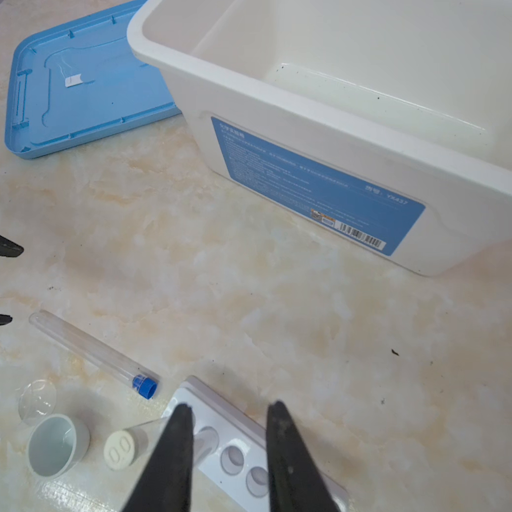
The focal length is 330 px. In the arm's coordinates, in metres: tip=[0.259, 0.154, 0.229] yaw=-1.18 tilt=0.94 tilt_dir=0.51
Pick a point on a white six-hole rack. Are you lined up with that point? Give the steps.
White six-hole rack: at (238, 453)
Going straight down, the gripper lands at: (266, 413)
Error right in the picture ~ -0.018 m
Error up in the picture ~ -0.024 m
Picture right, in the arm's axes = (cos(yaw), sin(yaw)) = (cos(-1.18), sin(-1.18)) = (0.381, -0.925)
Picture up, in the arm's axes = (-sin(yaw), cos(yaw)) = (0.925, 0.381)
Move = error right * picture right + error up * picture up = -0.018 * (0.381, -0.925) + (-0.024) * (0.925, 0.381) = (-0.029, 0.008) m
Goal = tip + move = (0.259, 0.154) + (-0.029, 0.008) = (0.230, 0.162) m
Distance to move = sqrt((-0.029)**2 + 0.008**2) = 0.030 m
Lined up (within 0.02 m)? 0.030 >= 0.02, so no
